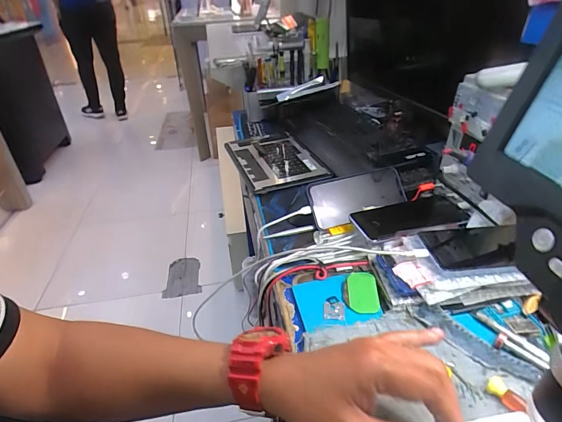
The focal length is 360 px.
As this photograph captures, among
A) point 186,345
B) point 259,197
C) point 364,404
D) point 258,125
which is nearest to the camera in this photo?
point 364,404

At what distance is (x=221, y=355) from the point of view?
316 millimetres

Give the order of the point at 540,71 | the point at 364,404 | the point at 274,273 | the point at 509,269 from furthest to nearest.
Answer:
the point at 274,273 → the point at 509,269 → the point at 364,404 → the point at 540,71

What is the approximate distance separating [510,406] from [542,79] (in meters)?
0.296

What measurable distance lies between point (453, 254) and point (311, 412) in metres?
0.351

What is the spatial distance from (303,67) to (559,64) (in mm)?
1120

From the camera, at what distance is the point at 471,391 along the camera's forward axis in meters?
0.340

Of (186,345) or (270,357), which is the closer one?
(270,357)

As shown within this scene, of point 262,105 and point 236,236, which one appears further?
point 236,236

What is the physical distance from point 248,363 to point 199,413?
964 mm

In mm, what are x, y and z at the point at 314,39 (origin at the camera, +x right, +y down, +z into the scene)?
(108, -555, 1173)

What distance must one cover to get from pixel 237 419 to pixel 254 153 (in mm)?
808

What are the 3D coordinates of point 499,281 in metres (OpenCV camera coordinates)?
(0.246, 0.079, 0.409)

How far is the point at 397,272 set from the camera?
1.433 feet

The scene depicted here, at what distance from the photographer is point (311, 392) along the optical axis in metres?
0.268

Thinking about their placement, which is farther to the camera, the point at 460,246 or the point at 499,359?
the point at 460,246

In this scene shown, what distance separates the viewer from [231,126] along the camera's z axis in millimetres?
2478

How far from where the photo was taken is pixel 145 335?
0.359 metres

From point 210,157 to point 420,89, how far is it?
1958 mm

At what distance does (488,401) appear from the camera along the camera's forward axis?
0.332 m

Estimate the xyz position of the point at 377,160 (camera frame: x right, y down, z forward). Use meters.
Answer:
(0.186, -0.098, 0.696)

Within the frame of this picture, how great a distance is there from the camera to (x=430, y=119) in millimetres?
869

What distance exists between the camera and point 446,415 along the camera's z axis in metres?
0.257
